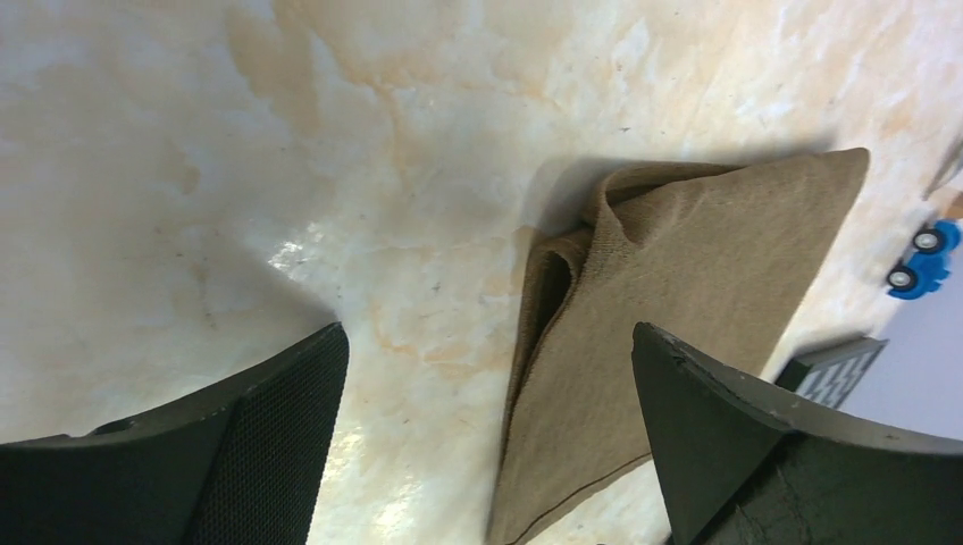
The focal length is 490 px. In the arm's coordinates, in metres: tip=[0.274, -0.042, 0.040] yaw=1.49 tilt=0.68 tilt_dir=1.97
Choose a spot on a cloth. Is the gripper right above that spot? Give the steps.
Cloth: pixel (693, 256)
Where the gripper would land: (442, 292)
Error right in the picture ≈ 0.127 m
Error up in the picture ≈ -0.022 m, after correcting for the viewing angle (in raw pixels, the point is above the landing spot)
Picture right, in the arm's axes = (cos(yaw), sin(yaw)) = (cos(1.49), sin(1.49)) = (0.081, 0.997)
Picture up, in the arm's axes = (-sin(yaw), cos(yaw)) = (-0.997, 0.081)
Move = error right * picture right + error up * picture up = 0.127 * (0.081, 0.997) + (-0.022) * (-0.997, 0.081) = (0.032, 0.125) m
New position = tip + move = (0.274, -0.042) + (0.032, 0.125) = (0.306, 0.083) m
Length of the move = sqrt(0.032^2 + 0.125^2) = 0.129 m
Lined up (within 0.02 m)? 0.129 >= 0.02, so no
